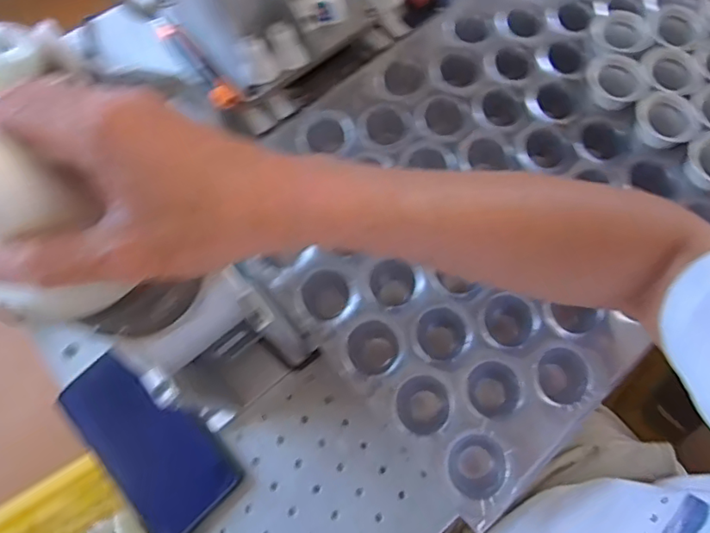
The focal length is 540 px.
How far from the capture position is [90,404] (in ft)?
1.655

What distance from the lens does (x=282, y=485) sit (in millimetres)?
479

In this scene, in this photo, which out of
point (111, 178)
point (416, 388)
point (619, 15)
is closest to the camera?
point (111, 178)

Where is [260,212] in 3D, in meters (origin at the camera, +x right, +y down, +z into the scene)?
(-0.039, -0.024, 0.238)

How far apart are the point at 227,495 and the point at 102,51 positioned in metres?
0.492

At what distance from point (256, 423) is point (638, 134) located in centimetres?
43.5

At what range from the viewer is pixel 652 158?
48.0 centimetres

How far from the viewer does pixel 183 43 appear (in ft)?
1.793

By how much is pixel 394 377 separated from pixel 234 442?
0.150 m

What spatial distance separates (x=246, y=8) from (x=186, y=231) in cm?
33.2

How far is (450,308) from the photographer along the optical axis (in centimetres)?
45.1

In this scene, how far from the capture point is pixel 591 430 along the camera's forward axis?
1.944 ft

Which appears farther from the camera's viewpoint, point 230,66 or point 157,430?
point 230,66

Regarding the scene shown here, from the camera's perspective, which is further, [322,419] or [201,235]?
[322,419]

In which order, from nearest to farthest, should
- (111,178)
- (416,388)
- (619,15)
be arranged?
(111,178) < (416,388) < (619,15)

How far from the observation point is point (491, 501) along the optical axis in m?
0.409

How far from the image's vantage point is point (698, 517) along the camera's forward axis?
0.948ft

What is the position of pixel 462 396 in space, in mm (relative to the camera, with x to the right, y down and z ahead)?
(86, 101, 432)

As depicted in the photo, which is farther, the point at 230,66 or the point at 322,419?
the point at 230,66

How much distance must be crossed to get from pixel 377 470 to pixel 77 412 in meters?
0.260

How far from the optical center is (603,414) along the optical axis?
632 mm

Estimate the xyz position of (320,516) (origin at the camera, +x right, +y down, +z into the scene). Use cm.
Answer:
(-2.5, 20.1, 47.1)

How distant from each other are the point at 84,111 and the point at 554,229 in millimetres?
221
